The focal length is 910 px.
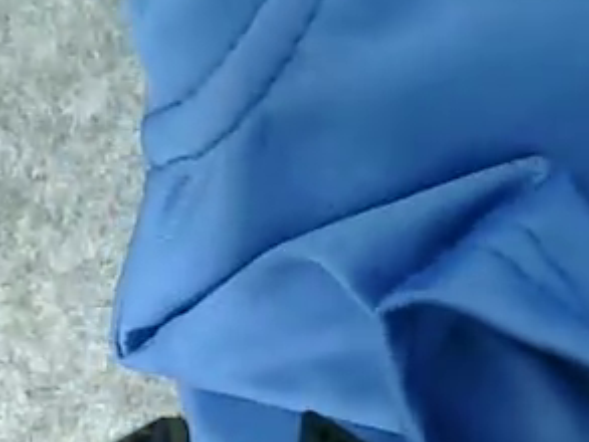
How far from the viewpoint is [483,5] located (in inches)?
5.41

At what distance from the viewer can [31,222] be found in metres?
0.165

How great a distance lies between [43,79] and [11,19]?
0.011 metres

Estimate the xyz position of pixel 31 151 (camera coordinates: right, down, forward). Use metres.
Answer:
(-0.047, -0.012, 0.161)

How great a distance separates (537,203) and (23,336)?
0.099m

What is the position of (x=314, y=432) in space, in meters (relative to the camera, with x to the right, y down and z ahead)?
(0.003, 0.030, 0.127)

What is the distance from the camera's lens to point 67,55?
155mm

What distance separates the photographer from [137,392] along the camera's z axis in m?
0.180

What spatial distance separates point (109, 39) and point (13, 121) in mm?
22

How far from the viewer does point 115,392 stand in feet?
0.589

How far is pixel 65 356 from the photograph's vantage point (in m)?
0.176

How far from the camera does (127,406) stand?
0.181 meters

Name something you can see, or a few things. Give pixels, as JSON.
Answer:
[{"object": "blue shirt", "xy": [573, 111]}]

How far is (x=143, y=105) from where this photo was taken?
0.523ft
